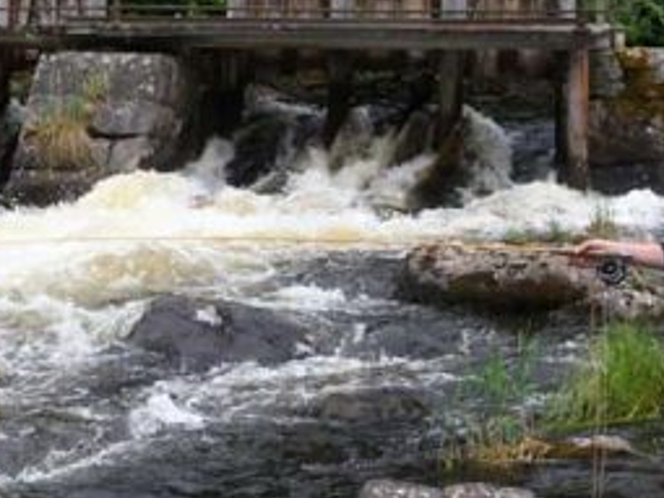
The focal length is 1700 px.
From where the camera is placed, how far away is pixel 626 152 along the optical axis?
20.1 metres

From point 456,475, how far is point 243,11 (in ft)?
41.7

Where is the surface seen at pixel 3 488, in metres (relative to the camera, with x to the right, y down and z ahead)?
(-1.57, 1.15, 8.09)

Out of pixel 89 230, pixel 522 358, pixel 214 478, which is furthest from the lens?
pixel 89 230

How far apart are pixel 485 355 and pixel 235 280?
2958 millimetres

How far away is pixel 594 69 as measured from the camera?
20203mm

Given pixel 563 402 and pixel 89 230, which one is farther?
pixel 89 230

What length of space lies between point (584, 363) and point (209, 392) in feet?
7.11

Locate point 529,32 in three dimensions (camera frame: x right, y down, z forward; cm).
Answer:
(204, -224, 1786)

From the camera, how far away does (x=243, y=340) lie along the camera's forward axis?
36.3ft

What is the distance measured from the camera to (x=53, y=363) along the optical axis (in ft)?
34.8

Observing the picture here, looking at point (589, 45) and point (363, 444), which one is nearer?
point (363, 444)

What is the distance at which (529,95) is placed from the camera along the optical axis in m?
23.0

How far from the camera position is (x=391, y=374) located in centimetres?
1054

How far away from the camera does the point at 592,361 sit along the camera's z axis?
9.71m

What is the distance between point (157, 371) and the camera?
10479mm

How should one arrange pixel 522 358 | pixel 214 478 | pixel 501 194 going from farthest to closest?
pixel 501 194, pixel 522 358, pixel 214 478

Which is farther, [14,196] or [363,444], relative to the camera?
[14,196]

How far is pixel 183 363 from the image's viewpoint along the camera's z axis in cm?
1061

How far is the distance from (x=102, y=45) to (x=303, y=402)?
10.4m

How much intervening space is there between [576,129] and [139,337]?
28.7 ft

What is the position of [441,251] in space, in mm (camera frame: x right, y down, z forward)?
(814, 17, 12968)

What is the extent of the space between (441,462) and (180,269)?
5.63m
